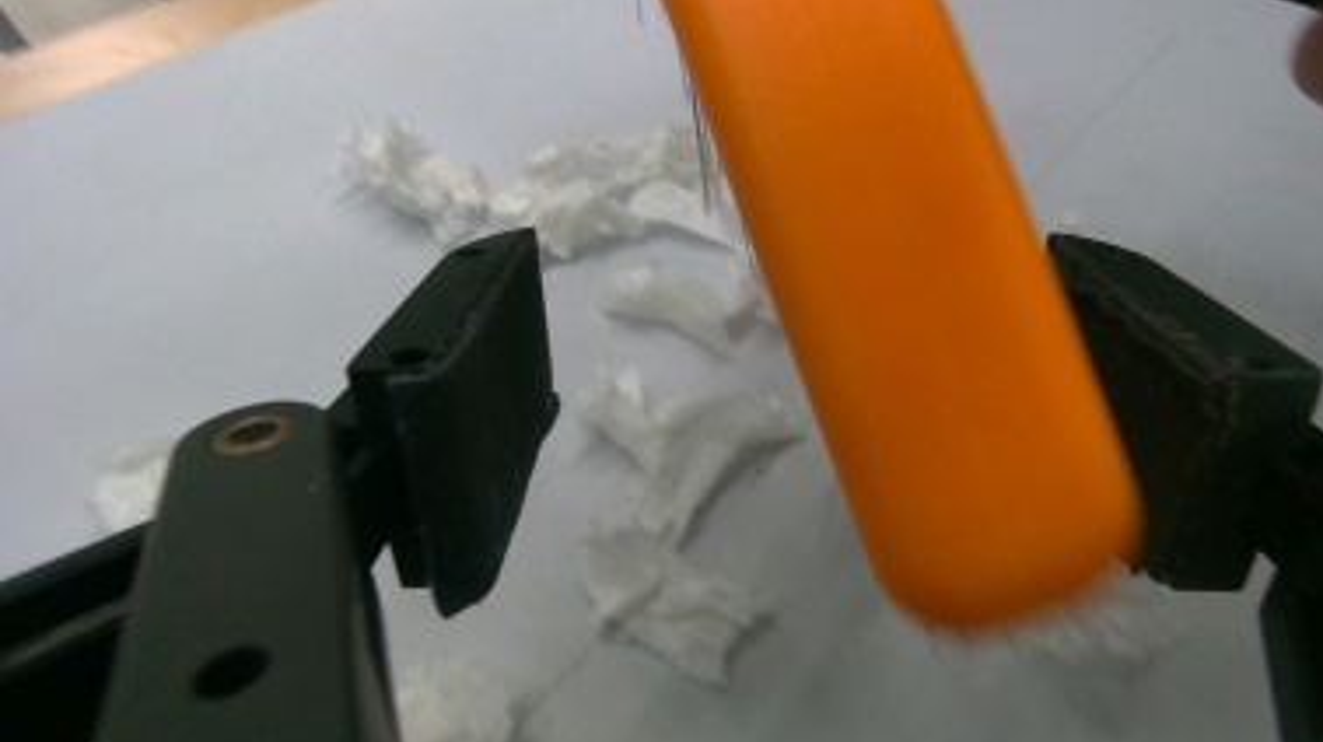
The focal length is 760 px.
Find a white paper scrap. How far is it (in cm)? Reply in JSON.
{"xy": [666, 607], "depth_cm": 16.3}
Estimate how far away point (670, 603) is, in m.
0.163
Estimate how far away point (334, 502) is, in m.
0.067
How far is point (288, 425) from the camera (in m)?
0.077
